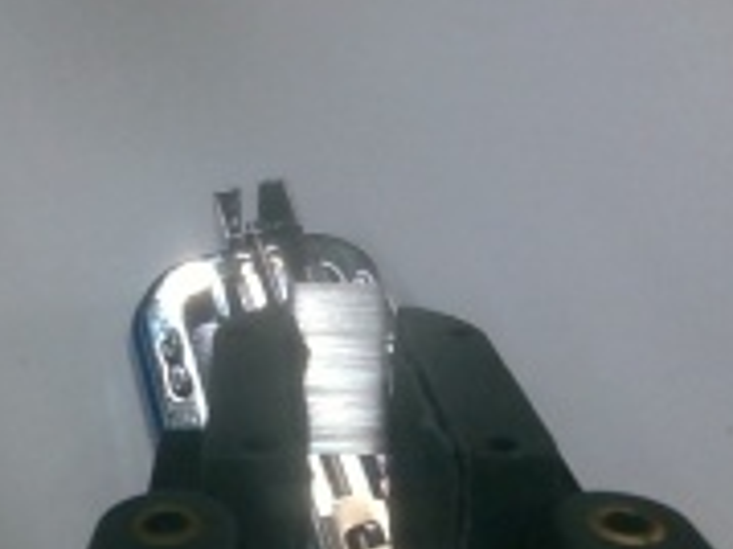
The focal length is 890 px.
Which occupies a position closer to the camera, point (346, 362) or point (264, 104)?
point (346, 362)

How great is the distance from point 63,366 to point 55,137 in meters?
0.073

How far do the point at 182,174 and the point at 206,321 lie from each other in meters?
0.060

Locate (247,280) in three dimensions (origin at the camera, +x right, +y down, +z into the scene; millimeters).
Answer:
(-24, 1, 173)

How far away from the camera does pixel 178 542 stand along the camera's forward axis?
0.213ft

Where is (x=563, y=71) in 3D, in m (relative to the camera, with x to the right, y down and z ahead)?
(0.054, -0.057, 0.264)

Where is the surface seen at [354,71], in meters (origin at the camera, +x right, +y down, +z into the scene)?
(-0.004, -0.057, 0.257)

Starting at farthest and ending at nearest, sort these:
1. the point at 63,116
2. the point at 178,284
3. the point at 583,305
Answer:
1. the point at 63,116
2. the point at 583,305
3. the point at 178,284

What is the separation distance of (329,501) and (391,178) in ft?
0.362

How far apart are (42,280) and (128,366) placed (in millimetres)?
33

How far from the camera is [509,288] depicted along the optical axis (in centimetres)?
21.6

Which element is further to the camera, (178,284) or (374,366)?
(178,284)

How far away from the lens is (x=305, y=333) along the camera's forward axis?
94 mm

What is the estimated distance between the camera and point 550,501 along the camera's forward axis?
7.5 cm

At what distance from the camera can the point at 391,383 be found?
0.307 ft

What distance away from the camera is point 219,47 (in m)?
0.260

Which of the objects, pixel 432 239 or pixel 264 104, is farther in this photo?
pixel 264 104

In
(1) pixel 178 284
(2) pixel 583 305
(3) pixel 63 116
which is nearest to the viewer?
(1) pixel 178 284

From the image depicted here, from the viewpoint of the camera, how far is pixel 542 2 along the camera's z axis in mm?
283

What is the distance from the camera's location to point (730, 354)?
0.210 m

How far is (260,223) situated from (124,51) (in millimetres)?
110

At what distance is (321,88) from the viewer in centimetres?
25.3
